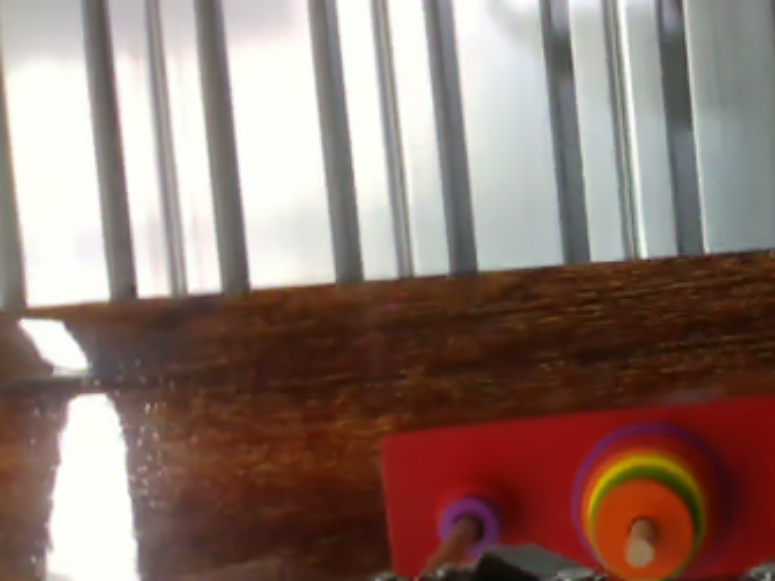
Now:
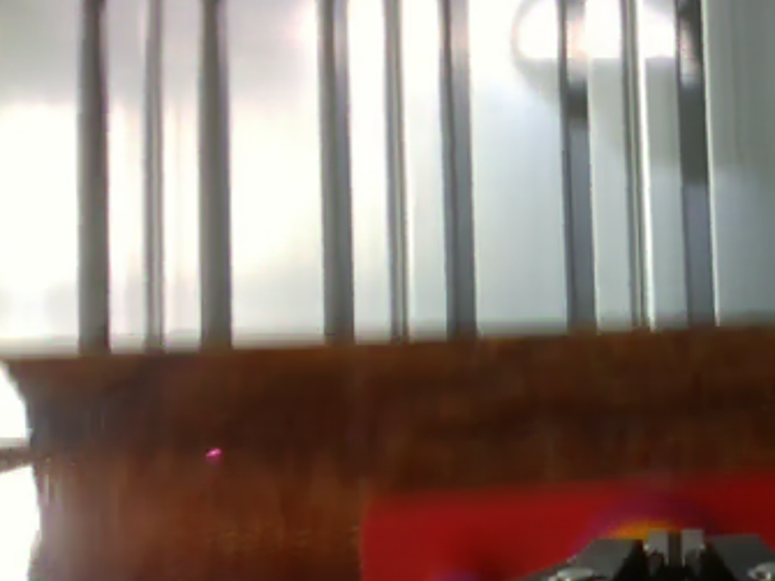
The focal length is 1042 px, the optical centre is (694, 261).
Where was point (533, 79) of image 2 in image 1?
[517, 34]
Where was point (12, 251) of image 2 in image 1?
[41, 211]
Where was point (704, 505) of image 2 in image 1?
[699, 428]
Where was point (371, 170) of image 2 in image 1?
[368, 119]
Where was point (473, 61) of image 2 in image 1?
[457, 16]
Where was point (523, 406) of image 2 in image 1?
[526, 339]
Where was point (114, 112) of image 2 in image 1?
[121, 74]
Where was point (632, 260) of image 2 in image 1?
[622, 196]
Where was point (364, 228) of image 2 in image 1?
[365, 175]
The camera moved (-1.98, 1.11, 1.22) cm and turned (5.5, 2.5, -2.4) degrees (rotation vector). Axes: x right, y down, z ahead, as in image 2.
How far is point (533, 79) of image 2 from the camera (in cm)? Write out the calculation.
Match in image 1: (517, 34)
Lens distortion: small
Without the rotation = (517, 34) rotated by (-5.5, -2.5, 2.4) degrees = (481, 127)
Parallax in x = 481 - 533 = -52 px
Pixels from centre = 481 - 694 = -213 px
Depth = (focal length * move right - pixels from centre * move ahead) / parallax = (1042 * (-1.98) - (-213) * 1.22) / (-52) = (-2063.16 - (-259.86)) / (-52) = -1803.3 / (-52) = 34.7 cm
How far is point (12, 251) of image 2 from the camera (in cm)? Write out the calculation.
Match in image 1: (41, 211)
Lens distortion: small
Without the rotation = (41, 211) rotated by (-5.5, -2.5, 2.4) degrees = (-23, 282)
Parallax in x = -23 - 12 = -35 px
Pixels from centre = -23 - 694 = -717 px
Depth = (focal length * move right - pixels from centre * move ahead) / parallax = (1042 * (-1.98) - (-717) * 1.22) / (-35) = (-2063.16 - (-874.74)) / (-35) = -1188.42 / (-35) = 34.0 cm
